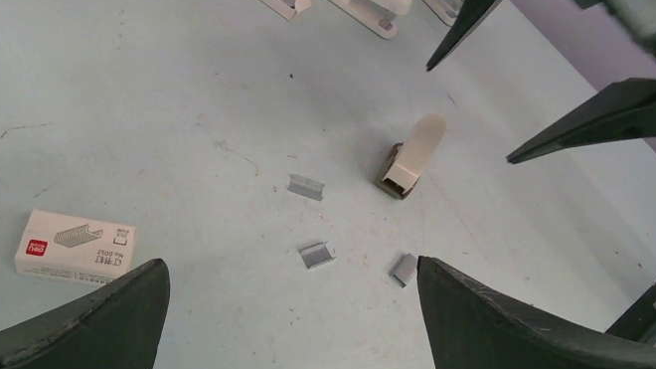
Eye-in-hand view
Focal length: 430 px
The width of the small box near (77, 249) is 1.3 in.
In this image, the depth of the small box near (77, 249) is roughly 8.9 in.
